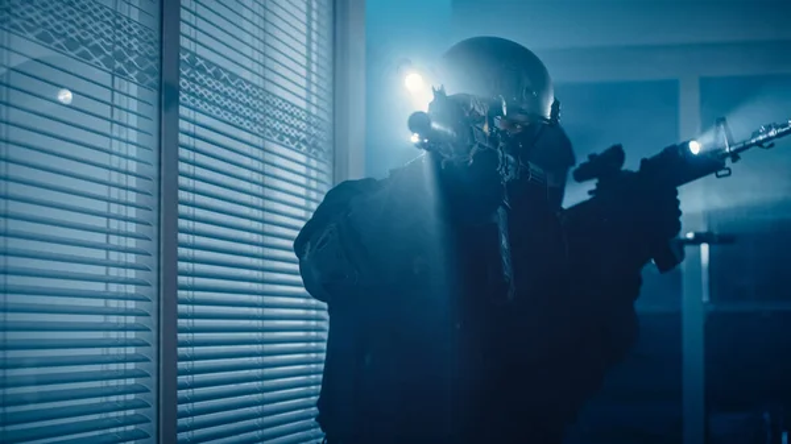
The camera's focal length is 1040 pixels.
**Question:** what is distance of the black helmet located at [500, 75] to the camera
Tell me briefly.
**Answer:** Depth: 2.18m.

